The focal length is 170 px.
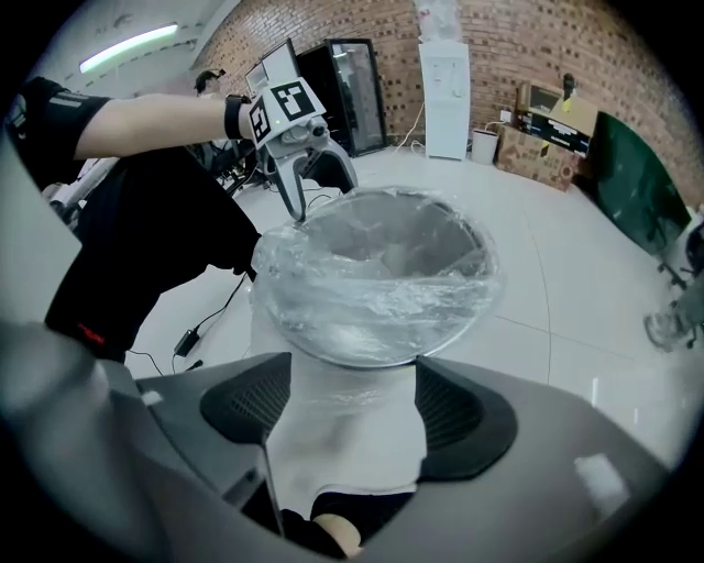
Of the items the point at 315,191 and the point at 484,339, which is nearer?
the point at 484,339

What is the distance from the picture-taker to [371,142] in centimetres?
132.0

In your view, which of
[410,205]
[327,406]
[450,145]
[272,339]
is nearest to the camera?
[410,205]

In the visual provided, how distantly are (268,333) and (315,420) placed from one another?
0.910 ft

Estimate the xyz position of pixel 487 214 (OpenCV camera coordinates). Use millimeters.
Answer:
(588, -269, 583)

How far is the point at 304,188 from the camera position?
1.08 meters

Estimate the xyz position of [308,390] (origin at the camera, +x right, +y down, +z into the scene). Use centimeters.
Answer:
(-10.7, 27.7, 34.8)

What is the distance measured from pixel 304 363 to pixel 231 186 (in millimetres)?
1777

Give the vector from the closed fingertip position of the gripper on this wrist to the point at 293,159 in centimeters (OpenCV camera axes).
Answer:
(-7.5, -21.4, 8.8)

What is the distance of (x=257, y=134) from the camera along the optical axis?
166 mm

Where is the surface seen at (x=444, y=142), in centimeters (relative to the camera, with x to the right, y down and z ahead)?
(67.2, -98.1, 92.4)

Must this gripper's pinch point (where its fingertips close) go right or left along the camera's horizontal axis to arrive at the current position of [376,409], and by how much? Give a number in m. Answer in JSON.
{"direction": "right", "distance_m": 0.058}

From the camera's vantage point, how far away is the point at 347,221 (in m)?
0.25

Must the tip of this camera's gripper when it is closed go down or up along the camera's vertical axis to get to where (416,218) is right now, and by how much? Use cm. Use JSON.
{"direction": "up", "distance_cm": 13.6}

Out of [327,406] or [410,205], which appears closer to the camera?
[410,205]

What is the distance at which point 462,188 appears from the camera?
734 mm

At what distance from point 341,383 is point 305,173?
1.461 ft

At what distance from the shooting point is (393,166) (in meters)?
1.05

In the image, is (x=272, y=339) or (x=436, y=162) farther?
(x=436, y=162)

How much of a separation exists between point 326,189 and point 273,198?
45.6 cm

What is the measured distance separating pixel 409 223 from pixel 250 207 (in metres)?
1.38

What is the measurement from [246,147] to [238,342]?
159.2cm

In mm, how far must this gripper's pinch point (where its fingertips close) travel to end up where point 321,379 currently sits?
328

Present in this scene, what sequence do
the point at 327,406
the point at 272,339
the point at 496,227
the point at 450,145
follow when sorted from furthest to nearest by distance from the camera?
the point at 450,145 > the point at 496,227 > the point at 272,339 > the point at 327,406

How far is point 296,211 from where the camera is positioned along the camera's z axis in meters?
0.21

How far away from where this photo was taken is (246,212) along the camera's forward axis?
109.8cm

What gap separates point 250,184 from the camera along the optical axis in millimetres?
1568
